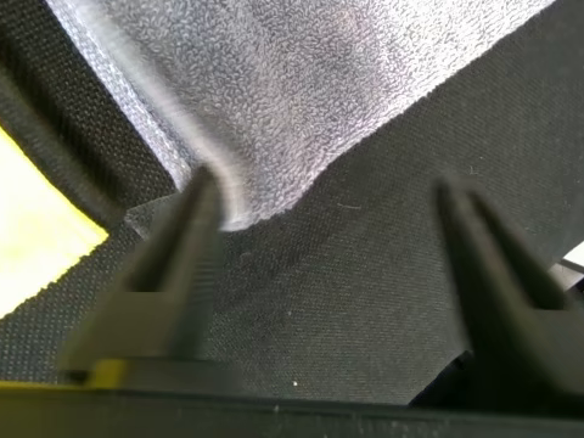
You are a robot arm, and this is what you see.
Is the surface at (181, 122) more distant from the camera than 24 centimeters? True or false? False.
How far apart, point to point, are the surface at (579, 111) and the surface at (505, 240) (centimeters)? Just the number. 16.0
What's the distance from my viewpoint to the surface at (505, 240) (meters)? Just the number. 0.105
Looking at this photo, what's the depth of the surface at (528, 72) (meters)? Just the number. 0.184
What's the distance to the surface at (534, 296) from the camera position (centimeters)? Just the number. 9.3
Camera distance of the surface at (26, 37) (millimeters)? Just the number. 91
